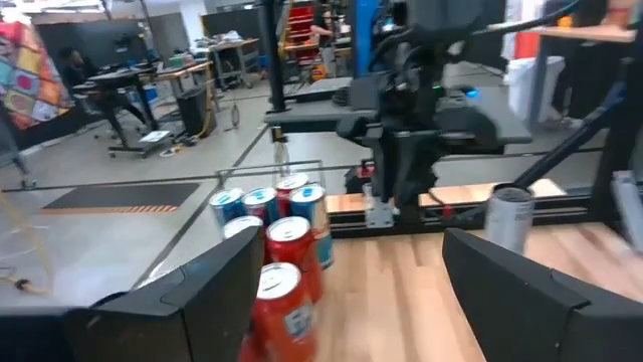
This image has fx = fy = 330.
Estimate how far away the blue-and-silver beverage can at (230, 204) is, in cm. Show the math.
Physical size ≈ 4.6 cm
Edge pixels: (214, 213), (241, 199)
Size in the image = √((241 - 214)² + (213 - 199)²) = 30 px
Distance = focal length × physical size / size in the image = 330 × 4.6 / 30 = 50.6 cm
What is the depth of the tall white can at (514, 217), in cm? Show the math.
Physical size ≈ 6.2 cm
Edge pixels: (488, 210), (532, 223)
Size in the image = √((532 - 488)² + (223 - 210)²) = 46 px
Distance = focal length × physical size / size in the image = 330 × 6.2 / 46 = 44.5 cm
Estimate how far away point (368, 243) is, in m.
0.646
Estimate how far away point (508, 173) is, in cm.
255.8
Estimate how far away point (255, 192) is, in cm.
51.5
